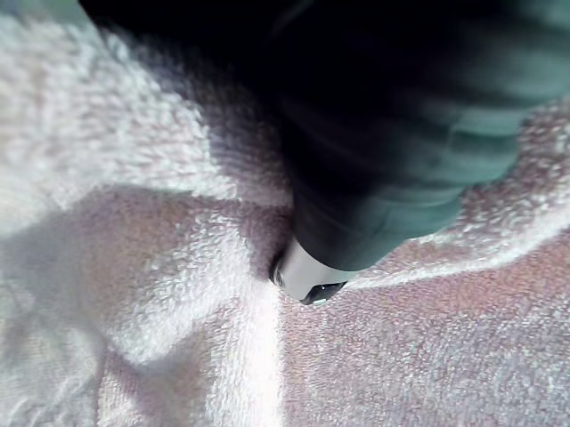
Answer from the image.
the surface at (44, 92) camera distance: 6.4 centimetres.
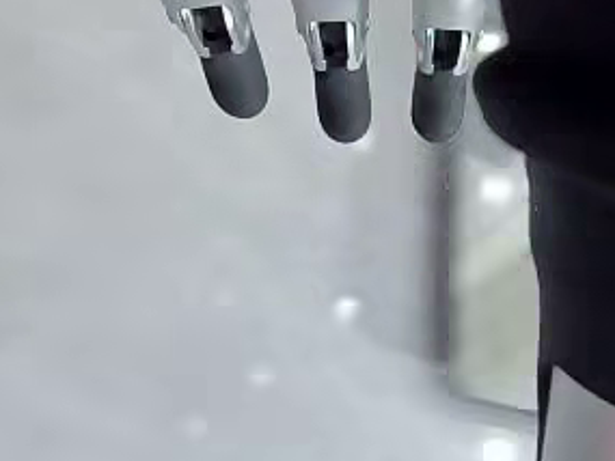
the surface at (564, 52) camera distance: 5.6 centimetres.
